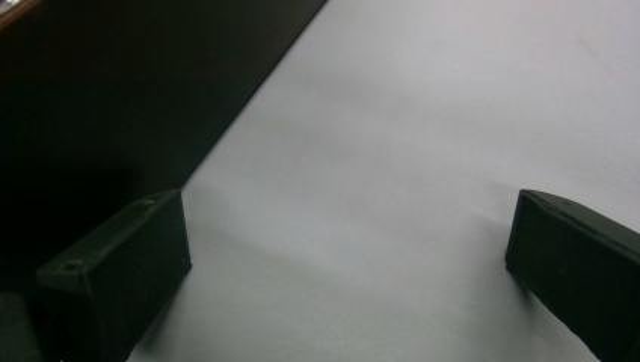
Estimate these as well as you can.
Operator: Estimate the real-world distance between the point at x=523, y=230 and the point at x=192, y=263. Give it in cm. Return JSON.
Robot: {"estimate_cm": 8.6}
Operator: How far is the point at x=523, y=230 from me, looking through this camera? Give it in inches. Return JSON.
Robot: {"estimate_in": 3.2}
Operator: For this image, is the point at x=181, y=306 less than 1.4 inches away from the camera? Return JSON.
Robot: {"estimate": false}
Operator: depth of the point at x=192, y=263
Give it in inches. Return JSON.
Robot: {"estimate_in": 3.5}
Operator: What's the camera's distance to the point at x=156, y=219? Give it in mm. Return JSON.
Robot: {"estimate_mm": 71}
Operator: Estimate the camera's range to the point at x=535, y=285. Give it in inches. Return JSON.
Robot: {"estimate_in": 3.1}
